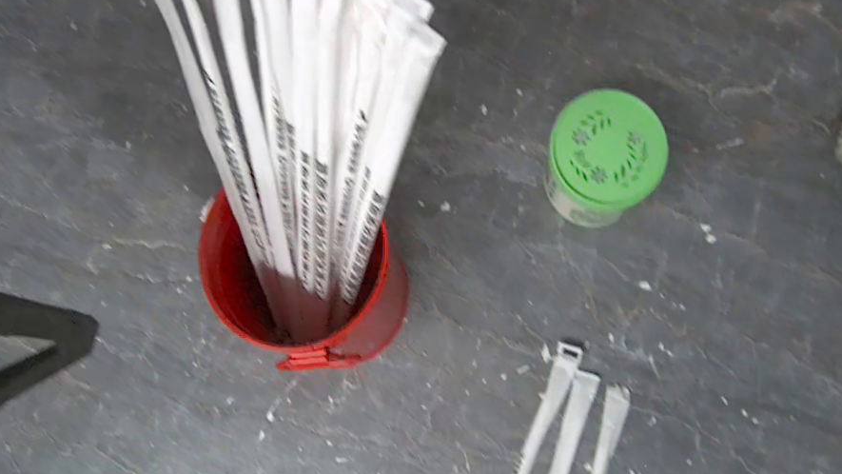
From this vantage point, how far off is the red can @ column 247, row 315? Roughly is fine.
14 inches.
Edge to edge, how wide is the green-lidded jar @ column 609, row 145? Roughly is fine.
3 inches wide.
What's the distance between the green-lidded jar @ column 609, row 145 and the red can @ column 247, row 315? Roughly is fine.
Approximately 9 inches.
